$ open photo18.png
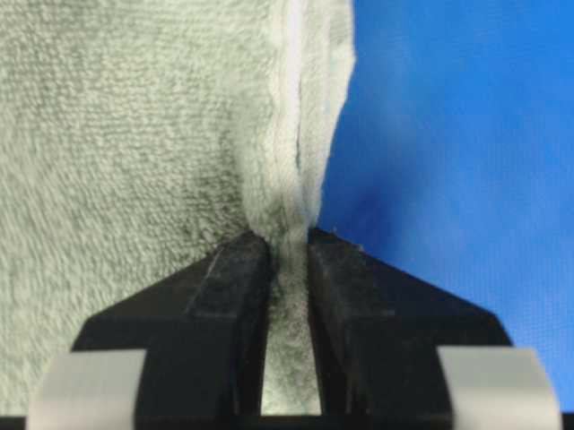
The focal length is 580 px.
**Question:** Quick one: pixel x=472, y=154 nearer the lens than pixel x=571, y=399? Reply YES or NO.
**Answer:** NO

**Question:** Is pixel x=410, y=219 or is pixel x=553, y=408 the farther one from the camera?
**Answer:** pixel x=410, y=219

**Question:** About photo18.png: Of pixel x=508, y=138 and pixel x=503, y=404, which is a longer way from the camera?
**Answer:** pixel x=508, y=138

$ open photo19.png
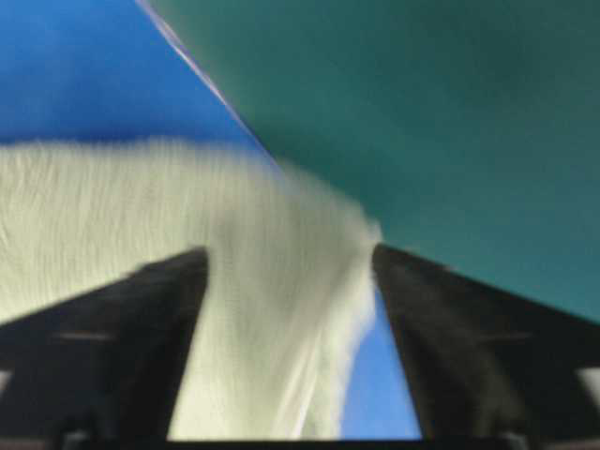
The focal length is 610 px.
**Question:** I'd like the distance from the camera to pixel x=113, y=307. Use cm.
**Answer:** 10.2

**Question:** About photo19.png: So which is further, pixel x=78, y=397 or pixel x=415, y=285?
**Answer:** pixel x=415, y=285

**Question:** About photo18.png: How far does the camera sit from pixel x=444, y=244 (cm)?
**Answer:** 16.3

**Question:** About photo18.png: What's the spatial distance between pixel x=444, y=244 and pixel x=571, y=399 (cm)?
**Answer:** 8.8

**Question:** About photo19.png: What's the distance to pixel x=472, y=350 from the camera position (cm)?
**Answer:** 9.0

